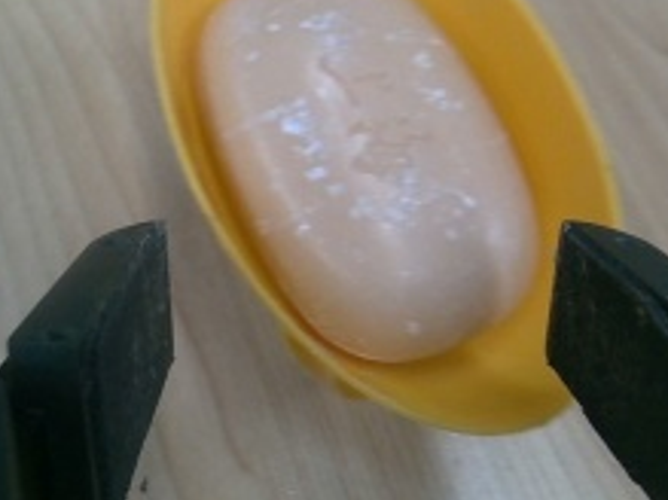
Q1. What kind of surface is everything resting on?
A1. a light wood-grain surface

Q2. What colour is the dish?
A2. The dish is a warm yellow.

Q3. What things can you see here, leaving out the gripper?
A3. a bar of soap and a soap dish

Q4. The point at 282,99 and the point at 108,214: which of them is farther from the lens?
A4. The point at 108,214 is the farther one.

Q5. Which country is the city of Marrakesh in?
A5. Marrakesh is in Morocco.

